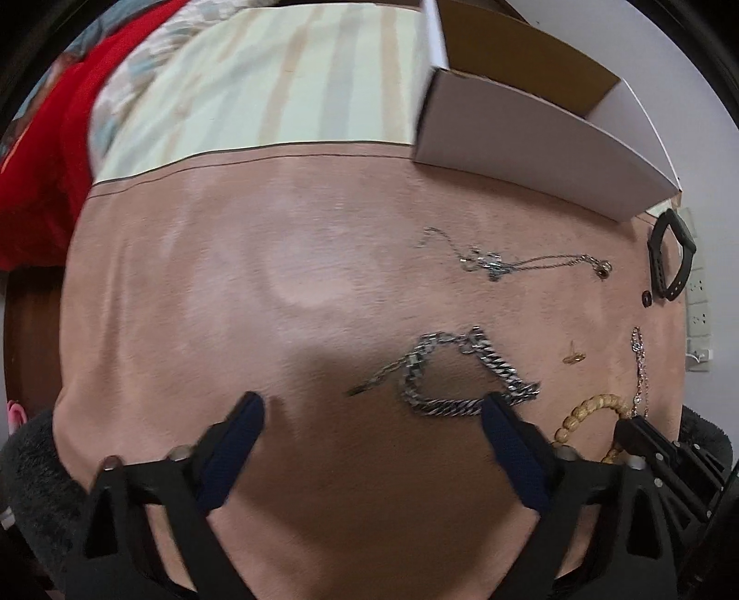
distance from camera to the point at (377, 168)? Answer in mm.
146mm
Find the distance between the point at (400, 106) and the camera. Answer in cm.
15.3cm
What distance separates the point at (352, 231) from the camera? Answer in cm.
14.0cm
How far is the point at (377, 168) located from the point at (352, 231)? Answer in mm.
43mm
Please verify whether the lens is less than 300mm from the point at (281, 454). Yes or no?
yes
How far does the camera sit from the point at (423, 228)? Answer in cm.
14.3cm
